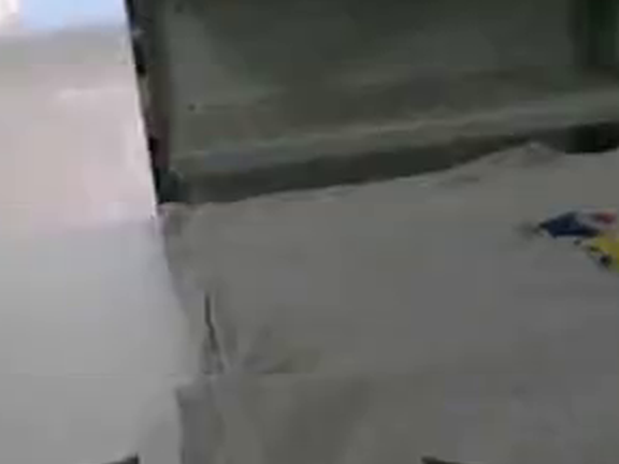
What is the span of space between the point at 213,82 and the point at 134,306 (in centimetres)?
112.2

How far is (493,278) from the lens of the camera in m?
0.454

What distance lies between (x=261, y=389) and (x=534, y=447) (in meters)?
0.128

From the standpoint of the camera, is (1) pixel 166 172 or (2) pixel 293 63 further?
(2) pixel 293 63

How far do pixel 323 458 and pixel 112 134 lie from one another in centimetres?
153.4

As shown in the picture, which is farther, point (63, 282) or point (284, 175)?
point (284, 175)

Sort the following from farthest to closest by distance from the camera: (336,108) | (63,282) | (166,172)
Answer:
(336,108) → (166,172) → (63,282)

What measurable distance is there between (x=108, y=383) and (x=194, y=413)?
61 mm

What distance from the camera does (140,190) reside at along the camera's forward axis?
1.751 meters

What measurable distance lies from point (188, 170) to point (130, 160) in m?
0.607

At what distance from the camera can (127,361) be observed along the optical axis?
0.383 m

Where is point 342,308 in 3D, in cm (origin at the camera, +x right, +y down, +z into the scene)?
(1.9, 4.6, 42.9)

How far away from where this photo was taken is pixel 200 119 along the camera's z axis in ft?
4.694

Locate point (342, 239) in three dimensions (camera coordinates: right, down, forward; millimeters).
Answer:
(24, 7, 544)

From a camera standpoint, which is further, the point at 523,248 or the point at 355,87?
the point at 355,87

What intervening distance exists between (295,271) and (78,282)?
15.9 centimetres

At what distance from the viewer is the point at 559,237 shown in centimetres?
51.3

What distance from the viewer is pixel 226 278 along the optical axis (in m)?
0.488

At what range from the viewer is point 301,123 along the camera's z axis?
51.29 inches

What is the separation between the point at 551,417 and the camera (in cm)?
30.6

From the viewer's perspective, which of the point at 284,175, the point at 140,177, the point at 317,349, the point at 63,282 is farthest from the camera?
the point at 140,177

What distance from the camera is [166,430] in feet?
1.038

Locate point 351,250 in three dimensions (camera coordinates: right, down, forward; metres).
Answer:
(0.029, 0.014, 0.518)
